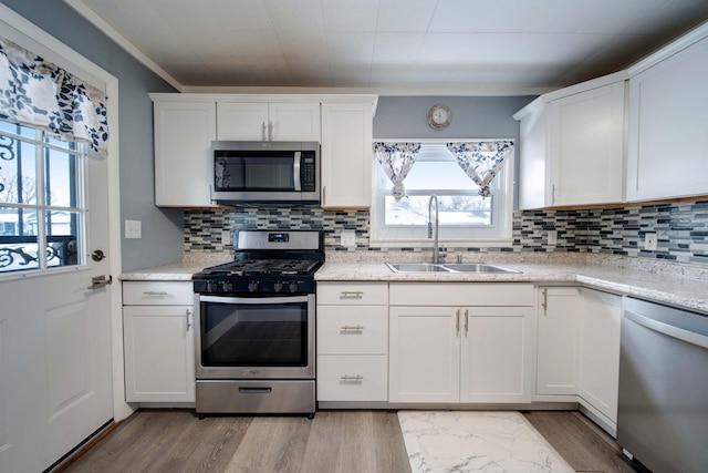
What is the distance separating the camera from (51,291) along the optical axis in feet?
4.41

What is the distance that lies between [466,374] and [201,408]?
1636mm

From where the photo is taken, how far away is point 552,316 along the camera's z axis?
1743 mm

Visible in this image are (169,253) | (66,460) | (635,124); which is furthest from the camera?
(169,253)

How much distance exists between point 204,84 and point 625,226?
11.1 feet

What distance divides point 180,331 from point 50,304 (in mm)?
604

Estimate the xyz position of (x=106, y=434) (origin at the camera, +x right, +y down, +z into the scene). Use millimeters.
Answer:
(-1411, 1130, 1609)

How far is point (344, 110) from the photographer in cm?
199

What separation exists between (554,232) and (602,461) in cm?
153

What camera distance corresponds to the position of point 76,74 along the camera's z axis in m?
1.46

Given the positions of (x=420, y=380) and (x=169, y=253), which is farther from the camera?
(x=169, y=253)

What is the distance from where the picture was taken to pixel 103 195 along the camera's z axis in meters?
1.61

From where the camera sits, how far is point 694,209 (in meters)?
1.62

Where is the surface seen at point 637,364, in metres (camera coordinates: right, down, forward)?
(1.33, 0.60, 1.32)

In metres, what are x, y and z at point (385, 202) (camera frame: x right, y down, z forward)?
(0.27, -0.29, 2.42)

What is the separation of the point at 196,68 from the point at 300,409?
2.46m

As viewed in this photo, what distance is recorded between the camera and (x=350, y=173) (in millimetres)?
2021

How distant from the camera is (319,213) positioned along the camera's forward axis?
231cm

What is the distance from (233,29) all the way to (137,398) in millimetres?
2297

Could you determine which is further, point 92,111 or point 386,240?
point 386,240

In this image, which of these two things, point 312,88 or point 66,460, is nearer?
point 66,460

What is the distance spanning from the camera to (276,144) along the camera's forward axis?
1.92 m

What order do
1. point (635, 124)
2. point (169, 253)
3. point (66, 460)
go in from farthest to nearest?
point (169, 253) → point (635, 124) → point (66, 460)
